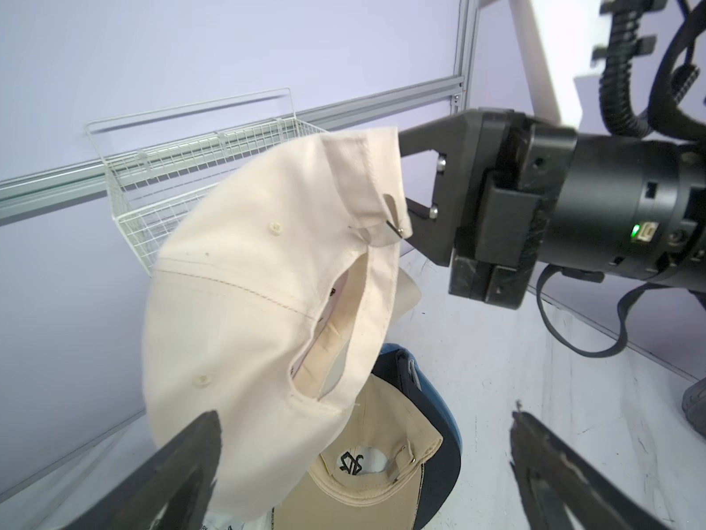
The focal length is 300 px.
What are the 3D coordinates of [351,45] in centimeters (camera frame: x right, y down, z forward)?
(-0.2, -35.0, 50.2)

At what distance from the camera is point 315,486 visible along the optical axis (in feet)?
1.271

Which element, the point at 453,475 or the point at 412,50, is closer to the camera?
the point at 453,475

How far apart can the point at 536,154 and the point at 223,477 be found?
7.35 inches

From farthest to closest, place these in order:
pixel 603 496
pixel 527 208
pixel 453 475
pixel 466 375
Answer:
pixel 466 375
pixel 453 475
pixel 527 208
pixel 603 496

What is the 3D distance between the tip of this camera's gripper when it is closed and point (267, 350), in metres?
0.075

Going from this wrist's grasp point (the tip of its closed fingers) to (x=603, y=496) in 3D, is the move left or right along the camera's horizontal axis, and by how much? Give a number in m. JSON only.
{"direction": "right", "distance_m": 0.050}

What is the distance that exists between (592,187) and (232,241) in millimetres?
163

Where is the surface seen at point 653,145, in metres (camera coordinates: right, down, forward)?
(0.121, -0.045, 0.112)

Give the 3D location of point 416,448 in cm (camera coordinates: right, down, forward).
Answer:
(8.3, 22.1, 38.1)

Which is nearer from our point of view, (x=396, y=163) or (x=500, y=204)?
(x=500, y=204)

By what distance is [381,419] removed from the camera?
17.33 inches

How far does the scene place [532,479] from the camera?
85 millimetres

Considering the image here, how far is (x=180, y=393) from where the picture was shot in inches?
5.84

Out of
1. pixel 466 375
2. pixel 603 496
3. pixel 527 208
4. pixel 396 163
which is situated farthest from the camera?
pixel 466 375

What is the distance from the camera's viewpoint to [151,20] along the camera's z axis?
35.4 centimetres

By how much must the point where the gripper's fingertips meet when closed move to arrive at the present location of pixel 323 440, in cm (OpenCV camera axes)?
(-2.0, 3.4, 5.8)

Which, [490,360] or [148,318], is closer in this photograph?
[148,318]

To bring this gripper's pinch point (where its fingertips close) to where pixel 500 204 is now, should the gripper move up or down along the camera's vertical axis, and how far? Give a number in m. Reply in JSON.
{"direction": "up", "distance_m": 0.070}

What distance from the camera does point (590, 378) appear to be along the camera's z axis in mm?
519

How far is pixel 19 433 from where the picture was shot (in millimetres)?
479

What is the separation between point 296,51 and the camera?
17.94 inches

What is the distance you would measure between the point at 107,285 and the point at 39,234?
9.8cm

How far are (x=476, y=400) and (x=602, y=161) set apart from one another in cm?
49.4

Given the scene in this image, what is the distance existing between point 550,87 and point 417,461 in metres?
0.399

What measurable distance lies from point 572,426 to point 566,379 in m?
0.084

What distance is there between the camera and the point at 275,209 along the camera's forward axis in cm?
15.8
